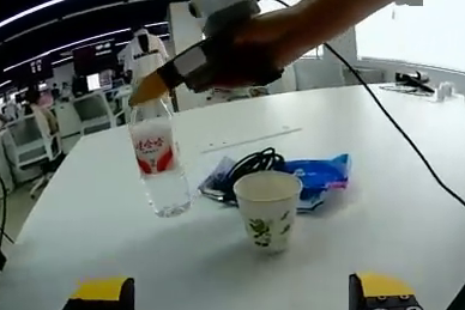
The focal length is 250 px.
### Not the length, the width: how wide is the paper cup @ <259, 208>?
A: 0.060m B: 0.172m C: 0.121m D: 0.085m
A: 0.060m

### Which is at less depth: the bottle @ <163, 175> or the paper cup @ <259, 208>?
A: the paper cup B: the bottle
A: the paper cup

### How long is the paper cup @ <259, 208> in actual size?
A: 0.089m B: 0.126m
A: 0.089m

